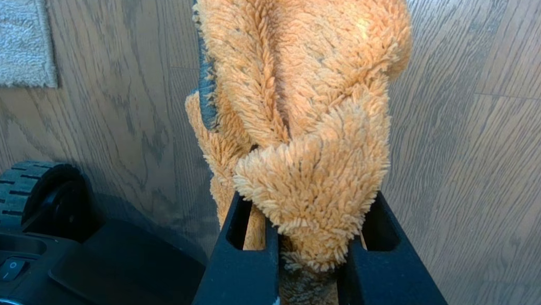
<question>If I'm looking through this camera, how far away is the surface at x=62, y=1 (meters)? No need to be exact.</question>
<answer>Depth: 0.37 meters.</answer>
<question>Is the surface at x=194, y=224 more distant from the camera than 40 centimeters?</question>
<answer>Yes.</answer>
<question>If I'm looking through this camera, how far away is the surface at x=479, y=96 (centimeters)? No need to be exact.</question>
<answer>Close to 36 centimeters.</answer>
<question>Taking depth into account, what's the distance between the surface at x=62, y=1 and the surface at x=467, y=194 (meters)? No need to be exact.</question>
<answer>I'd say 0.53 meters.</answer>
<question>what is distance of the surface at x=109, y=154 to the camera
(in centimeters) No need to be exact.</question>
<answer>I'd say 45 centimeters.</answer>
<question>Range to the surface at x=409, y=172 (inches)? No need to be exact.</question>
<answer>The surface at x=409, y=172 sits about 16 inches away.</answer>
